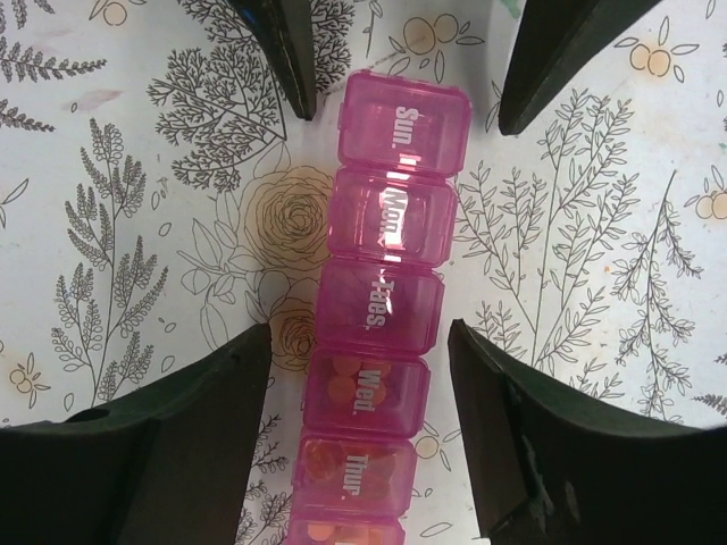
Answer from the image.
Between the spot at (501,478) and the spot at (234,181), the one that lies farther from the camera is the spot at (234,181).
In this image, the depth of the spot at (450,75) is roughly 15.8 cm.
In the depth comparison of the spot at (416,159) and the spot at (709,327), the closer one is the spot at (416,159).
The 3D distance between the spot at (709,327) and the spot at (501,478) comes to 13.9 cm.
The spot at (392,81) lies at roughly 13.4 cm from the camera.
The z-distance from the camera to the spot at (237,434) is 11.2 cm.
